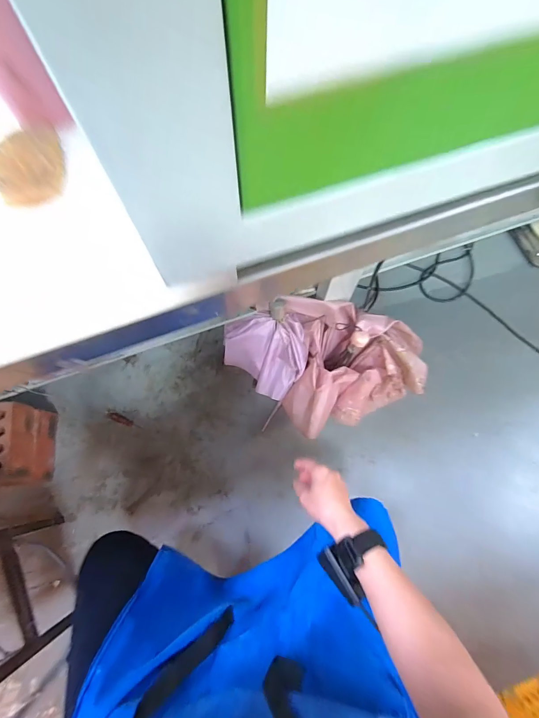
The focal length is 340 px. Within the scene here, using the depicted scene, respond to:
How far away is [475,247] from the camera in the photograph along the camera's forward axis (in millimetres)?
1091

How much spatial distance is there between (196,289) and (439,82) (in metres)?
0.16

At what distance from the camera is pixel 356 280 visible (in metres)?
0.77

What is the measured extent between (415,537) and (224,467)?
56.4 cm

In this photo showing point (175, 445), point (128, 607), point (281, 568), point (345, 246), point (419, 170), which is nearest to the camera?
point (419, 170)

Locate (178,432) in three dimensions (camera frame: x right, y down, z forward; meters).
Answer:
(-0.241, 0.197, 0.891)

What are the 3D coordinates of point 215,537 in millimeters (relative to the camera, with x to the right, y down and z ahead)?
(-138, 458, 859)

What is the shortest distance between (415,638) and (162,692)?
0.32 meters

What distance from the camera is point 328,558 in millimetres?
433

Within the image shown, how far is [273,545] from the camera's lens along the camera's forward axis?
887 mm

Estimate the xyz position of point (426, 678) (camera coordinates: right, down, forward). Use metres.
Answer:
(0.137, 0.278, 0.294)

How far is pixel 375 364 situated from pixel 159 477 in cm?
63.8

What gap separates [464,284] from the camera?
107.8 cm

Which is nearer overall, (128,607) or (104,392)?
(128,607)

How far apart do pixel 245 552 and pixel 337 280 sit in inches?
27.97

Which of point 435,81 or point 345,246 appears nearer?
point 435,81

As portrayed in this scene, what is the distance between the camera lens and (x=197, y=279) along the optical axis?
203 mm

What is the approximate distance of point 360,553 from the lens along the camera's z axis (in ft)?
1.26

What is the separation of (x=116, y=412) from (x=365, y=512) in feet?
2.34

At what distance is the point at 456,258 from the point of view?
110.9 cm

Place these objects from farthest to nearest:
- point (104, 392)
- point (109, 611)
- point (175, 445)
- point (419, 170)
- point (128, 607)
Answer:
point (104, 392), point (175, 445), point (109, 611), point (128, 607), point (419, 170)

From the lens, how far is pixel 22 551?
793mm

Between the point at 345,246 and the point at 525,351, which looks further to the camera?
the point at 525,351
